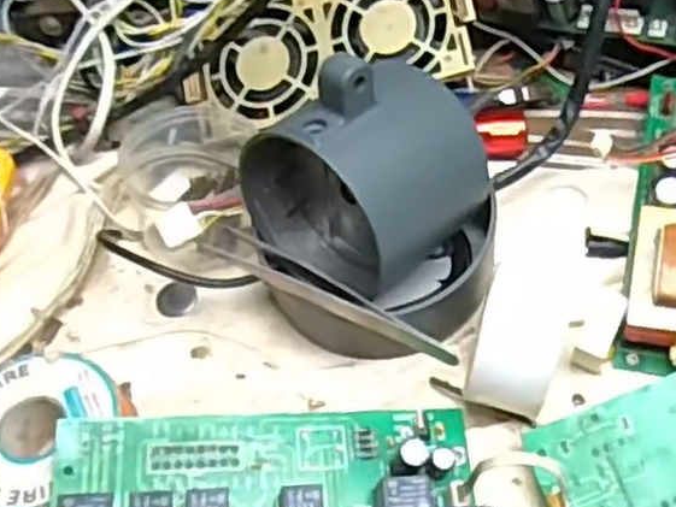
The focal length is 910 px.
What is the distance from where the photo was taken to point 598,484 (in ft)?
1.12

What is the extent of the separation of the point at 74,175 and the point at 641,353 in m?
0.28

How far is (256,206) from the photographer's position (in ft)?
1.29

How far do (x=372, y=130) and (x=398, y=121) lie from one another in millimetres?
14

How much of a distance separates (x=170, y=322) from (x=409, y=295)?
0.12 metres

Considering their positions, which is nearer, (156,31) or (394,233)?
(394,233)

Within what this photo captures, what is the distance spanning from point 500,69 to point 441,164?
0.15 meters

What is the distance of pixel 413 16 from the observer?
1.430ft

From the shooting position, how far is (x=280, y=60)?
452 mm

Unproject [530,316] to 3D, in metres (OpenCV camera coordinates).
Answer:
(0.083, 0.027, 0.388)

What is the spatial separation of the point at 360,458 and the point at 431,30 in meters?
0.20

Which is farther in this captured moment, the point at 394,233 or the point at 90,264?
the point at 90,264

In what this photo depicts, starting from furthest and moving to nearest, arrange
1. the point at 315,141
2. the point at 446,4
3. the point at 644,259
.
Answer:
the point at 446,4
the point at 644,259
the point at 315,141

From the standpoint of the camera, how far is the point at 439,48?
429 millimetres

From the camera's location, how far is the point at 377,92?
1.177 feet

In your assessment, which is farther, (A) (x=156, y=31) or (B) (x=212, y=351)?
(A) (x=156, y=31)

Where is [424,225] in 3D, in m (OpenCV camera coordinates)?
(0.035, -0.011, 0.368)

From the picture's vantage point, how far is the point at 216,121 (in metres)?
0.45

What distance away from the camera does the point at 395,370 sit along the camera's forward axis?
1.311 ft

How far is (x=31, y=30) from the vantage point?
1.666 ft

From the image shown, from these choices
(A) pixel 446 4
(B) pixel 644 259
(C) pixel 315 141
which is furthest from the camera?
(A) pixel 446 4

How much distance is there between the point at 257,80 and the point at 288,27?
0.03m

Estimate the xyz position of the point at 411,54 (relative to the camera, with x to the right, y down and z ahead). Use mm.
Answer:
(35, -94, 432)
